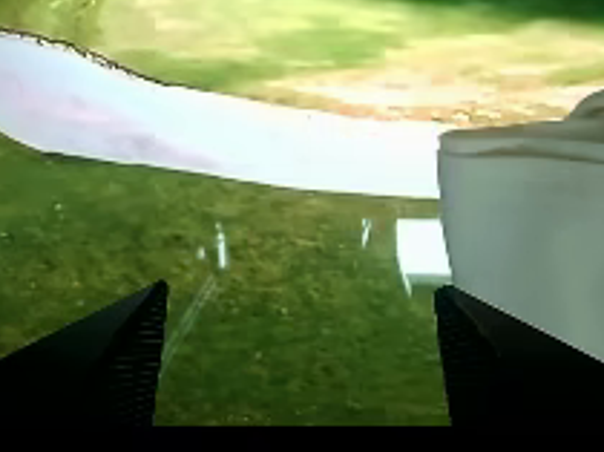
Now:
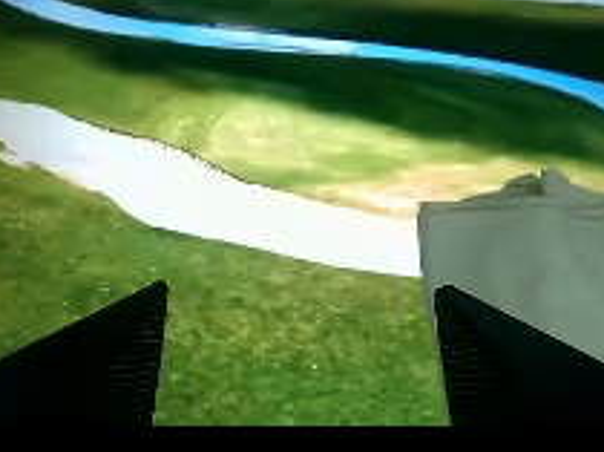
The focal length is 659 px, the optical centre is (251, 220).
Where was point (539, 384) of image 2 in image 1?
on the gripper
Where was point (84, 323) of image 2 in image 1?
on the gripper
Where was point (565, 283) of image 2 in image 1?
out of view
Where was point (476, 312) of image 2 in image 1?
on the gripper
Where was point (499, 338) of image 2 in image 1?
on the gripper
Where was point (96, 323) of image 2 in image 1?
on the gripper
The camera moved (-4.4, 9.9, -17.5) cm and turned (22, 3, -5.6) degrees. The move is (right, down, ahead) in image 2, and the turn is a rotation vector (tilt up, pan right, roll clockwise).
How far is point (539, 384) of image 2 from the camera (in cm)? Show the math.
In image 1: it moves with the camera, so can't triangulate
Estimated depth: about 12.6 cm
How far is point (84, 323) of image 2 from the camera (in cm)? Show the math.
In image 1: it moves with the camera, so can't triangulate
Estimated depth: about 14.6 cm
